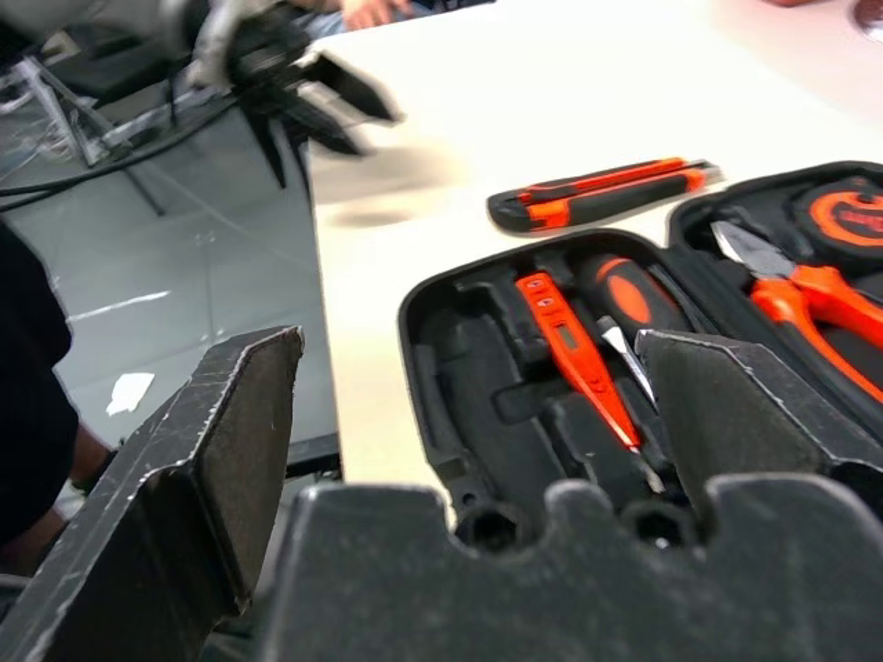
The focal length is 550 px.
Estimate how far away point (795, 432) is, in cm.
6.2
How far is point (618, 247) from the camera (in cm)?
28.8
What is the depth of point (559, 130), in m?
0.418
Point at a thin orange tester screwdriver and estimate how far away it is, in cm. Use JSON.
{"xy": [574, 339], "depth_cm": 25.0}
